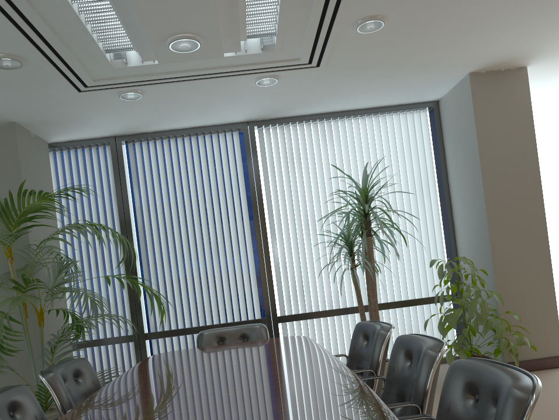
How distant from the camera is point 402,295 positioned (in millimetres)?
6043

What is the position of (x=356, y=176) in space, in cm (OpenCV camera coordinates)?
(90, -39, 616)

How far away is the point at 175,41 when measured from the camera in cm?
338

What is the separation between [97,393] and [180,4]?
2.24 meters

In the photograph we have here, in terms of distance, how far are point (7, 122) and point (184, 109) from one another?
1.69m

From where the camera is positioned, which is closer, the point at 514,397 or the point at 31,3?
the point at 514,397

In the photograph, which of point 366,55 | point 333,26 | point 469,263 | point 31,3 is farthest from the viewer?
point 469,263

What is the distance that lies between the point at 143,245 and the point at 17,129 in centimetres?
174

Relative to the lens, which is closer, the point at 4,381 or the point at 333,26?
the point at 333,26

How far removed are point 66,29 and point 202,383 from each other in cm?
243

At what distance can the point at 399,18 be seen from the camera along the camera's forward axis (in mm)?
3953

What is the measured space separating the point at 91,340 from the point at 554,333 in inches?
194

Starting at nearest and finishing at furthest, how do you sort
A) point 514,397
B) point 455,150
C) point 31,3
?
point 514,397, point 31,3, point 455,150

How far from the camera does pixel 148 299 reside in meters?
5.87

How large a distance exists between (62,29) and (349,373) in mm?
2817

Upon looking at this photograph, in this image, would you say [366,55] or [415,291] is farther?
[415,291]

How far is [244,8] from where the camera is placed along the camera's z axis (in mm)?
3518

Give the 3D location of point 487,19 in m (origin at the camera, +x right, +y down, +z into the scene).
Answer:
(1.60, -1.46, 4.16)

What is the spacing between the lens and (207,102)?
5.24 meters

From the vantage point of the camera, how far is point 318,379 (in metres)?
2.54

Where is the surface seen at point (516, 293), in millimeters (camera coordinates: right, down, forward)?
(2370, 838, 5128)

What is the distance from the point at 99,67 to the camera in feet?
13.5

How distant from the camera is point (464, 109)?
5524mm
